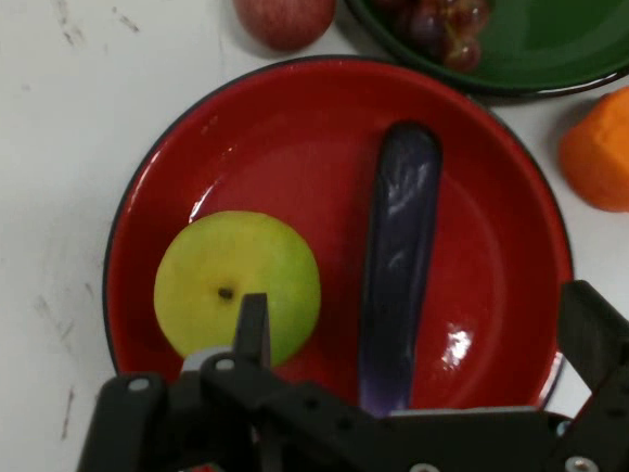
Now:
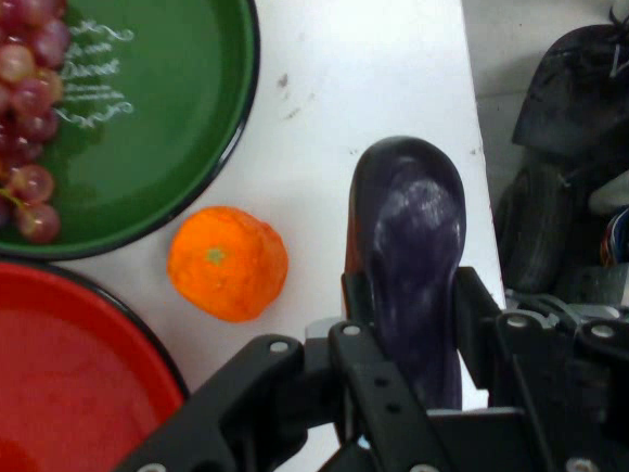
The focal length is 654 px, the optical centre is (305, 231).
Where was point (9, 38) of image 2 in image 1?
out of view
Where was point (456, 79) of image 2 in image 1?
out of view
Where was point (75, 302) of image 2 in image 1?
[475, 134]
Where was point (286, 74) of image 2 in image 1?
out of view
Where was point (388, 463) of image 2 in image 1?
on the gripper
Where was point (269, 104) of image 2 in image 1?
out of view
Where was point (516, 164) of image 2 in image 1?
out of view
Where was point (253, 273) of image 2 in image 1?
out of view
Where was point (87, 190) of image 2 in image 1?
[494, 43]
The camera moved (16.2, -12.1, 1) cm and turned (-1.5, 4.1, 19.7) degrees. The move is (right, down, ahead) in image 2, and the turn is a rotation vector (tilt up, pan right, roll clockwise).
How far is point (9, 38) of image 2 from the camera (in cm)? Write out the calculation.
Match in image 1: out of view, so can't triangulate
Estimated depth ~ 35.2 cm
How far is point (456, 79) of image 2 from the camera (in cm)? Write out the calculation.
Match in image 1: out of view, so can't triangulate
Estimated depth ~ 37.1 cm
